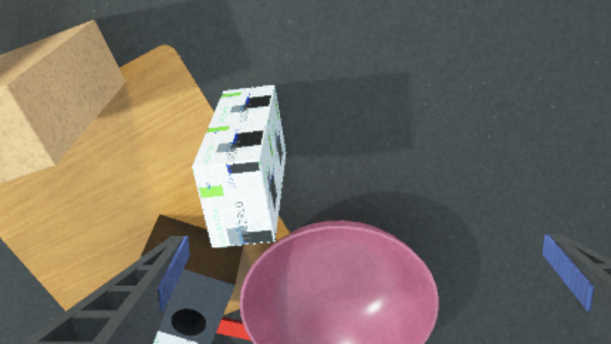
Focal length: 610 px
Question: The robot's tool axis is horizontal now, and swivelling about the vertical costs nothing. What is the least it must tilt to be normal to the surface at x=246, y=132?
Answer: 0°

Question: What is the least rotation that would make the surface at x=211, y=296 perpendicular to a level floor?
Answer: 90°

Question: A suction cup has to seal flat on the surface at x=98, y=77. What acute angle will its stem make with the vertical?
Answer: 90°

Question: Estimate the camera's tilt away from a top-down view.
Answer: 28°

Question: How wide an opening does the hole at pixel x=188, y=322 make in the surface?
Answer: 3.4 centimeters

